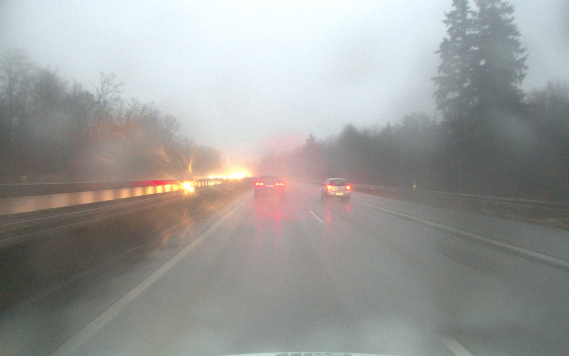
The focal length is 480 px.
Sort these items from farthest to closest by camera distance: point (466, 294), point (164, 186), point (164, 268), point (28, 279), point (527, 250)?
point (164, 186)
point (527, 250)
point (164, 268)
point (466, 294)
point (28, 279)

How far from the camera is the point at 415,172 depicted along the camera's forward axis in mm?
33509

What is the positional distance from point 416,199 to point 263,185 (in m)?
12.1

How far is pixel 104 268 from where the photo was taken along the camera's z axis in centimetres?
767

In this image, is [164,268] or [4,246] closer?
[4,246]

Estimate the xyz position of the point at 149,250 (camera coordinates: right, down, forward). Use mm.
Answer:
(-2970, 1528, 10187)

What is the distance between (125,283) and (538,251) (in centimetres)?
839

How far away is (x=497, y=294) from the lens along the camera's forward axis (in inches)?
256

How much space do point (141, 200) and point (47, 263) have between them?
8701 millimetres

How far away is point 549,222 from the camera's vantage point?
16.5m

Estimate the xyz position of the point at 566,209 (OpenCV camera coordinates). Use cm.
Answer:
(934, 112, 1612)

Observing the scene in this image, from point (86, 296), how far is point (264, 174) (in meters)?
21.3

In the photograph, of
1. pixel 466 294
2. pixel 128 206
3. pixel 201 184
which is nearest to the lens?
pixel 466 294

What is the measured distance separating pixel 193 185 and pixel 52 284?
1822 centimetres

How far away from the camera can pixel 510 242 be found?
11.6m

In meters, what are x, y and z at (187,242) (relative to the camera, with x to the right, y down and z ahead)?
(-2.38, 1.50, 11.19)

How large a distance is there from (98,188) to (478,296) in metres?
8.23

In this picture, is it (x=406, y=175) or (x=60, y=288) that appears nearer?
(x=60, y=288)

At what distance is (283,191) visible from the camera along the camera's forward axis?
27.4 metres

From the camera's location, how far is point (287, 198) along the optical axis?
27.5 metres

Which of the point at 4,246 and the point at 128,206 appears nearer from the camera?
the point at 4,246

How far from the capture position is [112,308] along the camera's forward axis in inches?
222

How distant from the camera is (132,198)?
13771 mm
